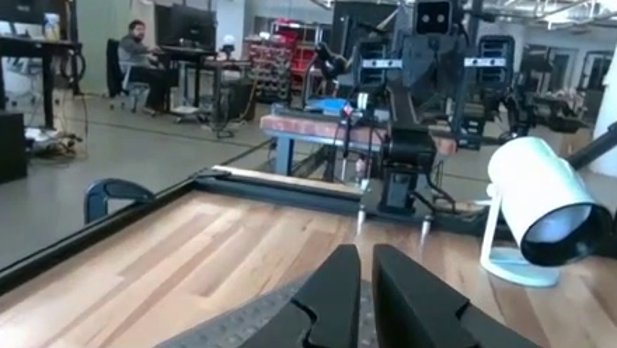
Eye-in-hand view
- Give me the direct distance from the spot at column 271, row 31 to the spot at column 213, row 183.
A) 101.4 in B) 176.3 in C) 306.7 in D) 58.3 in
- B
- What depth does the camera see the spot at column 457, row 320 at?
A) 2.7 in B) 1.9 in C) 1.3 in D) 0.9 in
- A
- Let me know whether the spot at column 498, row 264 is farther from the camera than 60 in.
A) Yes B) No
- B
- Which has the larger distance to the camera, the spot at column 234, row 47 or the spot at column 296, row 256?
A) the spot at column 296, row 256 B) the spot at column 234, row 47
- B
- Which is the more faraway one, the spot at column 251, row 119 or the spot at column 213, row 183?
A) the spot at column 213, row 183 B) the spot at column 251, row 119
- B
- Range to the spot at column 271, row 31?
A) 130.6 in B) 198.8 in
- B
